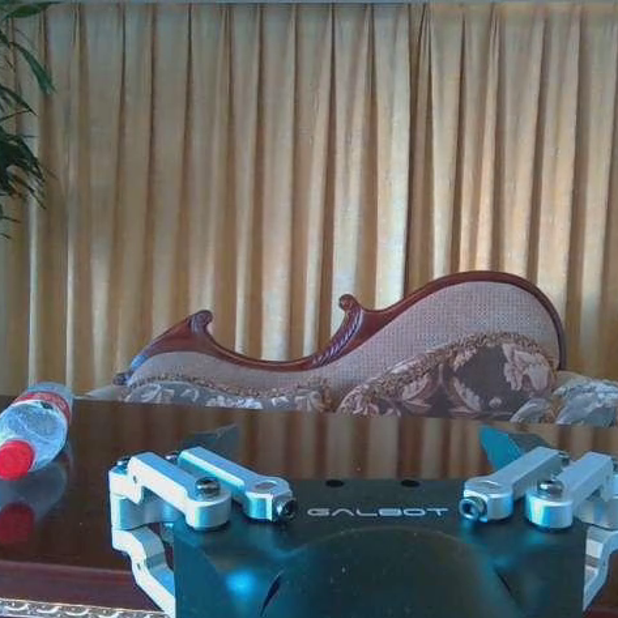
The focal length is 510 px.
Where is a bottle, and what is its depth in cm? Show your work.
Position in the image: (29, 431)
Opposite edges: (8, 407), (55, 454)
Span in the image = √((55 - 8)² + (454 - 407)²) = 66 px
Physical span ≈ 6.8 cm
Distance from the camera = focal length × physical span / span in the image = 510 × 6.8 / 66 = 52.5 cm
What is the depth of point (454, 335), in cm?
183.1
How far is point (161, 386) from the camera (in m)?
1.725
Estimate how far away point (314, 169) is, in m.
2.454
